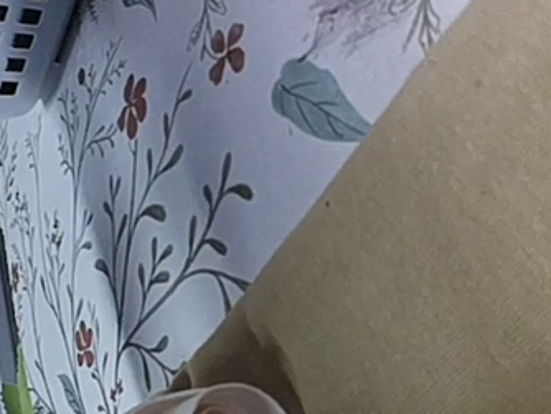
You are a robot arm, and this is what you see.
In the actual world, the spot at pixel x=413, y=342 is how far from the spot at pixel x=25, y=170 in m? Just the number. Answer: 0.218
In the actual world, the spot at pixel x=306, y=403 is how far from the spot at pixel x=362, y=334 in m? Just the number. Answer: 0.016
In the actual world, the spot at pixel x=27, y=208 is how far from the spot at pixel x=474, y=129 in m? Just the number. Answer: 0.212
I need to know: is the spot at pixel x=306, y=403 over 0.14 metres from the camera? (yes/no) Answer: no
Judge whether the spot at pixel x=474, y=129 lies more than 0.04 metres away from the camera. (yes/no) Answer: yes
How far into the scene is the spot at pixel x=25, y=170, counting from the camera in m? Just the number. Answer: 0.242
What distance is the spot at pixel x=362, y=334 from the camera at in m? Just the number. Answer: 0.080
